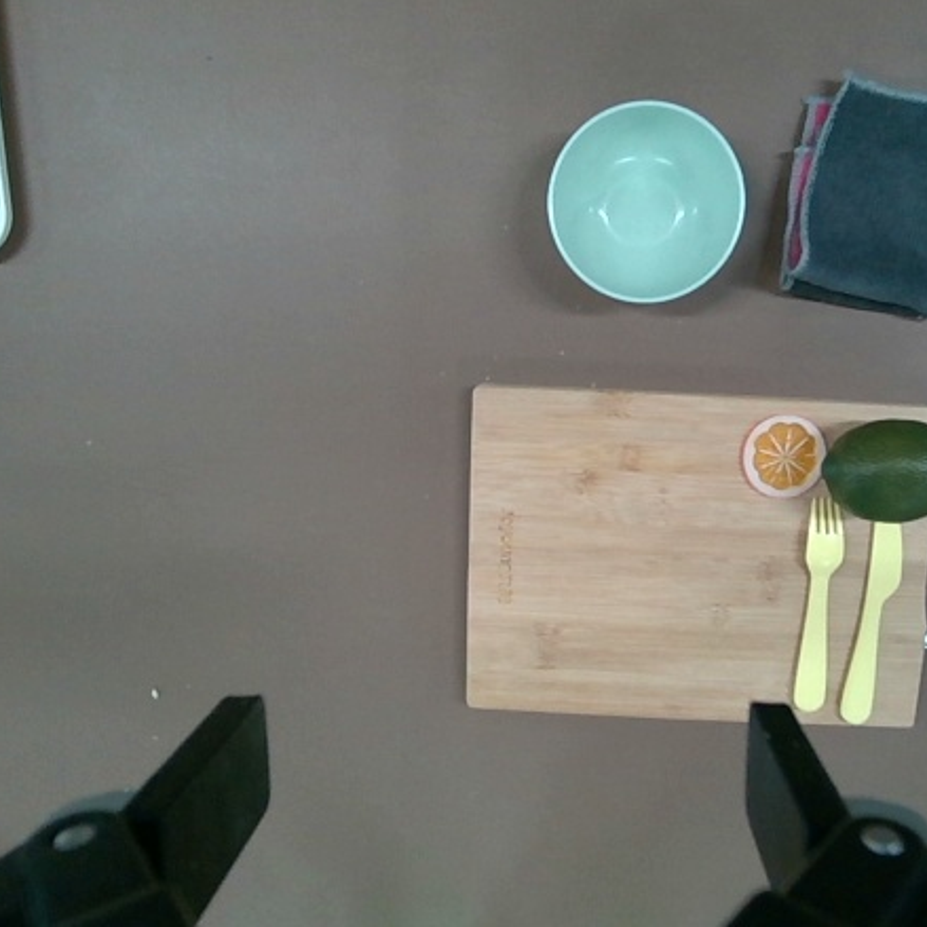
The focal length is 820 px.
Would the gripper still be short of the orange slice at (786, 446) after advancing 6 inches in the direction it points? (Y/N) Y
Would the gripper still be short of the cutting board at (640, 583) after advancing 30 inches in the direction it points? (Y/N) N
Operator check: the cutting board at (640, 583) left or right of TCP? Easy: right.
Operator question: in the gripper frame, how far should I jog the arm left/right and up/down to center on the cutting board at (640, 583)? Move the gripper 2.6 inches right and 4.0 inches down.
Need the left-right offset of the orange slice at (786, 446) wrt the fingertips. From here, 6.4 inches right.
